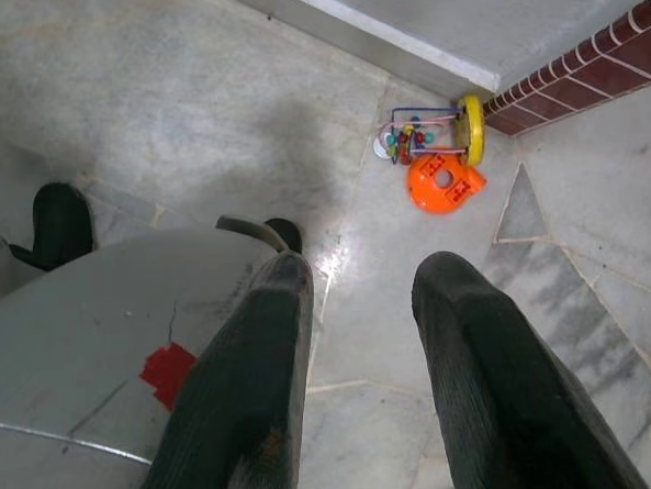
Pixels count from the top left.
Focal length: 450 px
whats closer to the camera point (609, 264) or point (437, 291)
Reply in plain English.
=> Pretty sure it's point (437, 291).
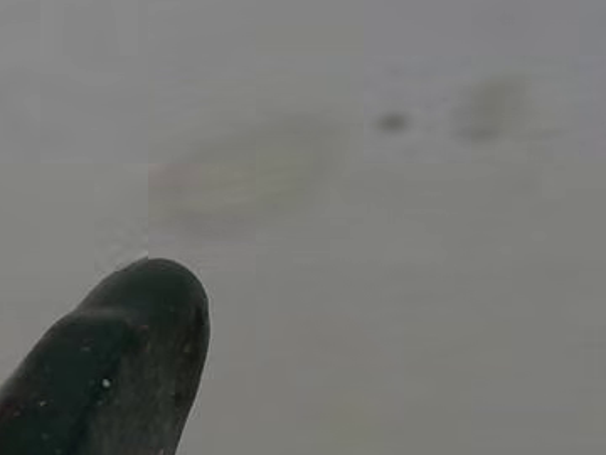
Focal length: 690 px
whats closer to the camera point (187, 122) or point (191, 366)
Reply in plain English.
=> Pretty sure it's point (191, 366).
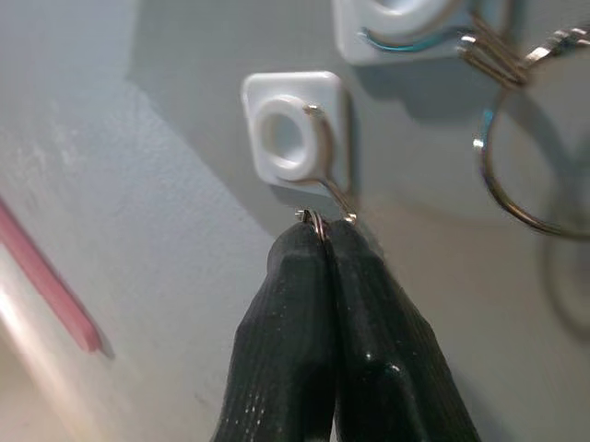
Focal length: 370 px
whats closer to the camera point (456, 136) or point (271, 124)
Reply in plain English.
=> Pretty sure it's point (456, 136).
